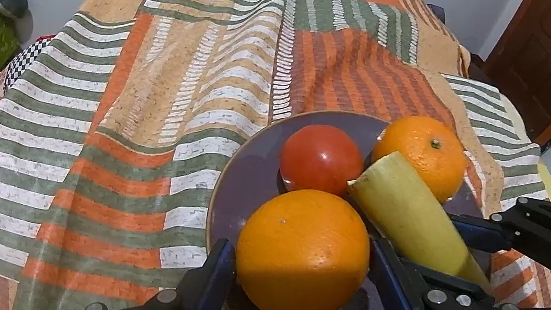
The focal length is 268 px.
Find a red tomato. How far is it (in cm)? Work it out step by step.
Pixel: (321, 160)
Edges: (280, 154), (363, 164)
Apparent size = √((363 − 280)² + (164 − 154)²) = 84 px
Actual size ≈ 4.8 cm
Distance from the camera = focal length × actual size / apparent size = 268 × 4.8 / 84 = 15.3 cm
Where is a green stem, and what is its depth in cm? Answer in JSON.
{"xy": [435, 145], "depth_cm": 15.1}
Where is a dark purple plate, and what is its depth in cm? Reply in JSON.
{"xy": [226, 199], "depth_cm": 14.7}
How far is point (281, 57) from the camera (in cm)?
24.4
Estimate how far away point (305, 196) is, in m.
0.117
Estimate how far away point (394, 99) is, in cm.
24.3
